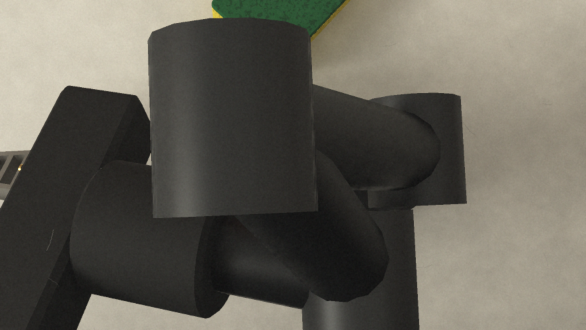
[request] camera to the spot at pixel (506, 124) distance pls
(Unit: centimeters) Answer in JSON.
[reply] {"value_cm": 55.4}
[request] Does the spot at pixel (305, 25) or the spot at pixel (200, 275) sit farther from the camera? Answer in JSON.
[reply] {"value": "spot at pixel (305, 25)"}
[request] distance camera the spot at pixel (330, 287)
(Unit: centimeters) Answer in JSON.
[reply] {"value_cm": 31.8}
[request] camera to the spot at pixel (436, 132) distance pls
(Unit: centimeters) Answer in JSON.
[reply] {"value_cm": 40.2}
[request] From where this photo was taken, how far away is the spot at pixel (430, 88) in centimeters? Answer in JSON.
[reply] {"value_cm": 55.1}
